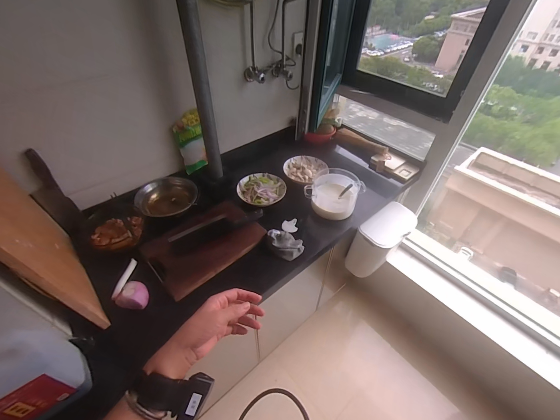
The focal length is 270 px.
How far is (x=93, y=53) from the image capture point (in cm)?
88.2

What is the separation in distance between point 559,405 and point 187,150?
68.98 inches

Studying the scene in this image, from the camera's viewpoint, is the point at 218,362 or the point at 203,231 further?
the point at 218,362

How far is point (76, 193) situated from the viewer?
84.4cm

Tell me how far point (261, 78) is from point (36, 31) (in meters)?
0.632

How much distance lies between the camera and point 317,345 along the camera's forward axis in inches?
51.46

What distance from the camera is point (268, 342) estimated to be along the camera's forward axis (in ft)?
4.050

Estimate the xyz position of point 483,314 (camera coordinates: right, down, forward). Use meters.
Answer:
(0.934, 0.481, 1.221)

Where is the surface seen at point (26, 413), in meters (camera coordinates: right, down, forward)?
(-0.442, 0.355, 0.463)

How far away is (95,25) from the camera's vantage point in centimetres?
85.1

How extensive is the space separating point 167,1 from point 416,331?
1.821 m

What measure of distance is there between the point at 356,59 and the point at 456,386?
173.9cm

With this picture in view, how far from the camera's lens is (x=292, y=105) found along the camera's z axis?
117.9cm

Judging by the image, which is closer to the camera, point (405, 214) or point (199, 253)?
point (199, 253)

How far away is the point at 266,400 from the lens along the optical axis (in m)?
1.109

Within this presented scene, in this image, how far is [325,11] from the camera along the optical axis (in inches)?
26.60

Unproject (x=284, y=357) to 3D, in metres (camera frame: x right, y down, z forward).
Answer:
(0.020, 0.700, 1.260)

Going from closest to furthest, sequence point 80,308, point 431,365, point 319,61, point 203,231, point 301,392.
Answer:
point 80,308, point 319,61, point 203,231, point 301,392, point 431,365

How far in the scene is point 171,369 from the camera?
0.356 meters

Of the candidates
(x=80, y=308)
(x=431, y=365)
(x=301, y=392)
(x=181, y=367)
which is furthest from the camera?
(x=431, y=365)

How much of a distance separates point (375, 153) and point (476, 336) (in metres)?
1.001

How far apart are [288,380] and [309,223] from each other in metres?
0.771

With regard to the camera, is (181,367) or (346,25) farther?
(346,25)
